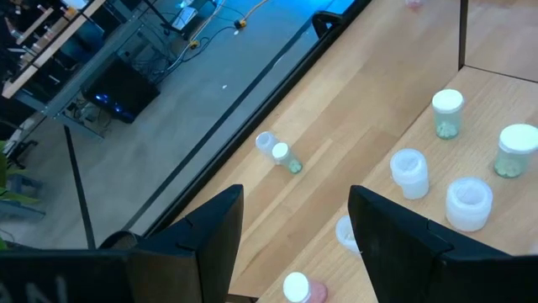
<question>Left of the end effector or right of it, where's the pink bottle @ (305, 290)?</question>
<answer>right</answer>
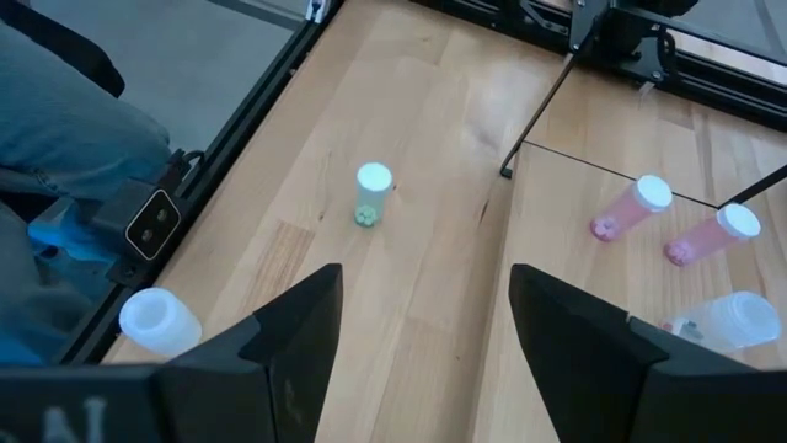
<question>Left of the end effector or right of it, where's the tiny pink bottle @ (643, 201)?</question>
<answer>right</answer>
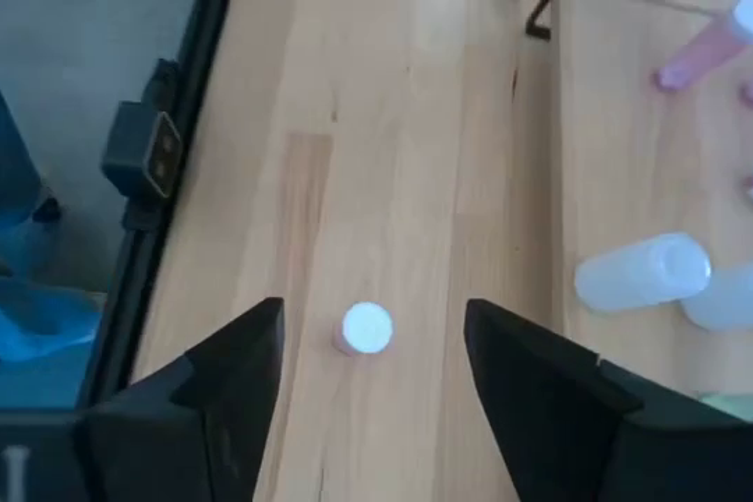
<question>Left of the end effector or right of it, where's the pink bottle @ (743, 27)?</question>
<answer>right</answer>
